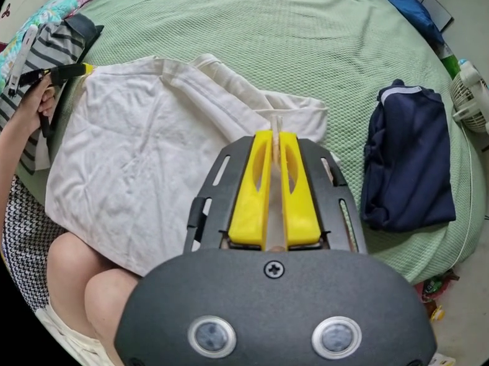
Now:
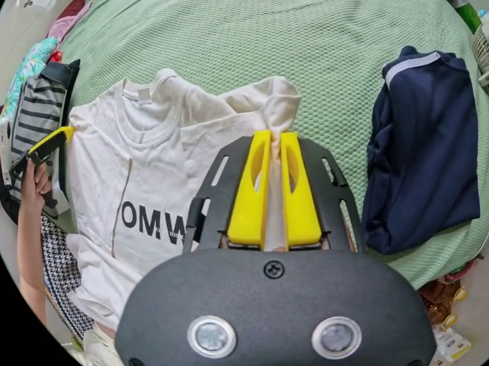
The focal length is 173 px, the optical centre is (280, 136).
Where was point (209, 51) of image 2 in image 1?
[246, 52]
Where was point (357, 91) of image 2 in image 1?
[358, 106]
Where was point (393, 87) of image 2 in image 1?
[387, 103]
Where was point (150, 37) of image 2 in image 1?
[187, 27]
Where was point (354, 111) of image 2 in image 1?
[355, 119]
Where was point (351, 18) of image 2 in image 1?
[356, 54]
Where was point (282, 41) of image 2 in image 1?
[305, 60]
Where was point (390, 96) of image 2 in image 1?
[384, 109]
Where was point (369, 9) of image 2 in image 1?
[370, 50]
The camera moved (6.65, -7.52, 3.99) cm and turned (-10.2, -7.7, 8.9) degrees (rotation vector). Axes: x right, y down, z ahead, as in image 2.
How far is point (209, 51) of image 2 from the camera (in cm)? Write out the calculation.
Match in image 1: (246, 52)
Lens distortion: too large to triangulate
Depth ~ 27.8 cm
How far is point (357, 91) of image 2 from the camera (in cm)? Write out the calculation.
Match in image 1: (358, 106)
Lens distortion: too large to triangulate
Depth ~ 25.5 cm
